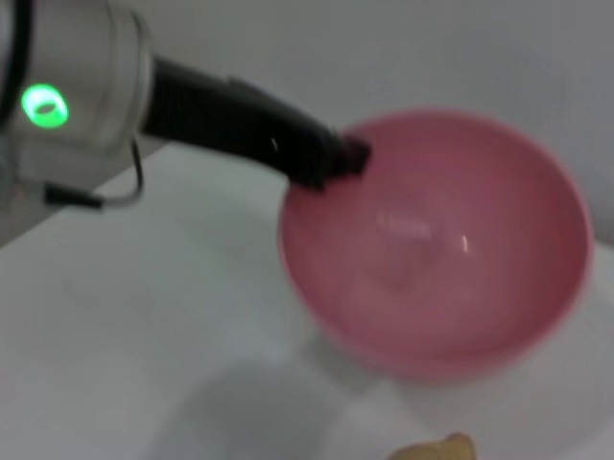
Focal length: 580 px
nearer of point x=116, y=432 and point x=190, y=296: Point x=116, y=432
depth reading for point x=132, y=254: 53.0 cm
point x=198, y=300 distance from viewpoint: 46.7 cm
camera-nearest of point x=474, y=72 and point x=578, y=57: Point x=578, y=57
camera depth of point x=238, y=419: 37.5 cm
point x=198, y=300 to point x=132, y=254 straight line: 10.1 cm
